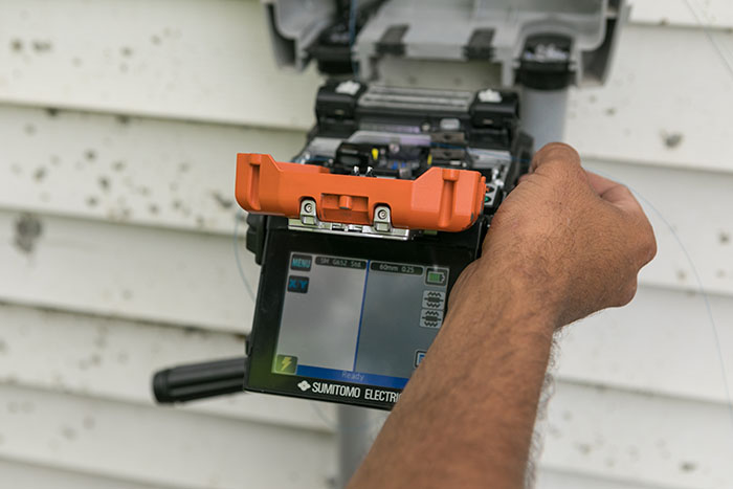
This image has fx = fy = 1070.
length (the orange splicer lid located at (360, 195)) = 119mm.
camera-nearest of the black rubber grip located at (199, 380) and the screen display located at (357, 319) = The screen display.
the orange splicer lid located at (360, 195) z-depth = 516mm.
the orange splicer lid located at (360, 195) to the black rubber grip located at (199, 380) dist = 249mm.
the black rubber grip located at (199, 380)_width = 23mm.
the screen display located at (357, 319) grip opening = 86mm.
